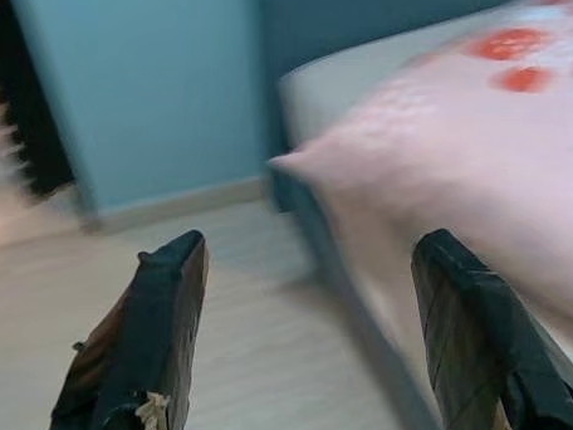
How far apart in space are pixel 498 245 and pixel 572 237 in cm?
6.0

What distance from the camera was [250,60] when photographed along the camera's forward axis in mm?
1025

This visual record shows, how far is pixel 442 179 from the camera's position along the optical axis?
46.0 cm

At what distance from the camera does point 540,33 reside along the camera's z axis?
56.3cm

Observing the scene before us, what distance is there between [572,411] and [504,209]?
15.16 inches

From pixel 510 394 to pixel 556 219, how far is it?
37.2 centimetres

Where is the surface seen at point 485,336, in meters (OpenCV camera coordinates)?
(0.028, 0.017, 0.075)

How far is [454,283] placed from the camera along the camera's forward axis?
3.44 inches

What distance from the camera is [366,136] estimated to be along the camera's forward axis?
1.639 ft

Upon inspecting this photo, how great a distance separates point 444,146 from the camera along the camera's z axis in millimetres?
465

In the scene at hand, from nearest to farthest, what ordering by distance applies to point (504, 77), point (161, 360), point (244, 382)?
1. point (161, 360)
2. point (504, 77)
3. point (244, 382)

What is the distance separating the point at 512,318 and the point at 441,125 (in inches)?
16.87

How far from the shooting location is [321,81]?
85.5cm

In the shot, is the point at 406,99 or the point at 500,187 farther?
the point at 406,99

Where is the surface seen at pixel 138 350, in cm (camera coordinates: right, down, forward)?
(-2.0, 1.8, 6.8)

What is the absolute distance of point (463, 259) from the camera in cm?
9.2

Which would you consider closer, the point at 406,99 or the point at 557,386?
the point at 557,386

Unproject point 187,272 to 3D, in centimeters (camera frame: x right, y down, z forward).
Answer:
(-1.7, 1.0, 8.6)

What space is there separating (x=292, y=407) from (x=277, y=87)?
577 millimetres

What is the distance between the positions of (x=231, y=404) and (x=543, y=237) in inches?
24.63

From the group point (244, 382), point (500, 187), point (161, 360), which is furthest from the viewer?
point (244, 382)

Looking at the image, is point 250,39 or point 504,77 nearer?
point 504,77

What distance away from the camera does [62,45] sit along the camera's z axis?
897 millimetres
